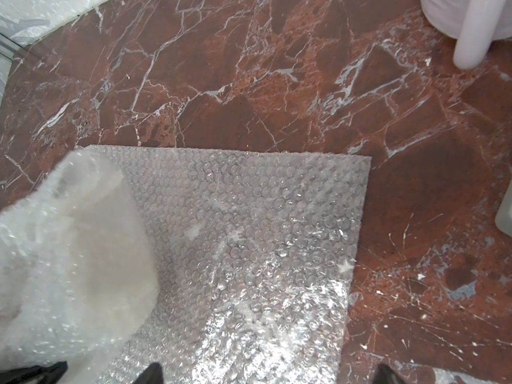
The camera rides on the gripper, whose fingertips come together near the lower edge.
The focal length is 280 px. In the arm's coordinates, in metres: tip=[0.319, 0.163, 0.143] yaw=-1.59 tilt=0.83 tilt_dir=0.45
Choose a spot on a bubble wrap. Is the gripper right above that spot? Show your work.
Bubble wrap: pixel (253, 220)
Spot straight below the gripper: (347, 332)
Offset right in the image ≈ -0.079 m
Offset up in the image ≈ 0.088 m
Image right, in the arm's axes = (cos(yaw), sin(yaw)) = (cos(-1.59), sin(-1.59)) = (-0.019, -1.000)
Image up, in the arm's axes = (-sin(yaw), cos(yaw)) = (1.000, -0.019)
Move = offset right * image right + offset up * image up = -0.079 * (-0.019, -1.000) + 0.088 * (1.000, -0.019) = (0.090, 0.077) m
Goal = tip + move = (0.319, 0.163) + (0.090, 0.077) = (0.409, 0.240) m
Distance to move = sqrt(0.090^2 + 0.077^2) = 0.118 m
Lined up (within 0.02 m)? 0.118 >= 0.02, so no
